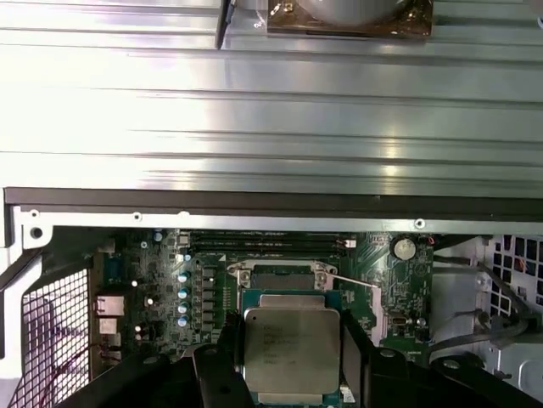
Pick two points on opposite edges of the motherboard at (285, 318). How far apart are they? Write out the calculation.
Real span ≈ 28.7 cm
Endpoints: (122, 316), (429, 320)
Span in pixels = √((429 − 122)² + (320 − 316)²) = 307 px
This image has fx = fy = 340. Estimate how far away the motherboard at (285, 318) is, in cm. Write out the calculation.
Depth = focal length × real span / span in pixels = 340 × 28.7 / 307 = 31.8 cm
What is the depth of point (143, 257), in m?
0.313
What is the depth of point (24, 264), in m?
0.175
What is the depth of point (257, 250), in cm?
31.0
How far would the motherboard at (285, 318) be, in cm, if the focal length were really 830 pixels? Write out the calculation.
Depth = focal length × real span / span in pixels = 830 × 28.7 / 307 = 77.6 cm
